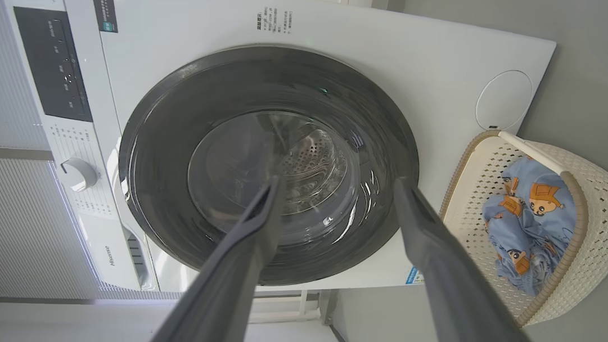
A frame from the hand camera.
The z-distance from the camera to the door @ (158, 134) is 37.8 centimeters.
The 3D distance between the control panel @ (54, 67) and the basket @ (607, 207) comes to 75.8 centimeters.
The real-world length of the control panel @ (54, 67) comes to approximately 15.5 centimeters.
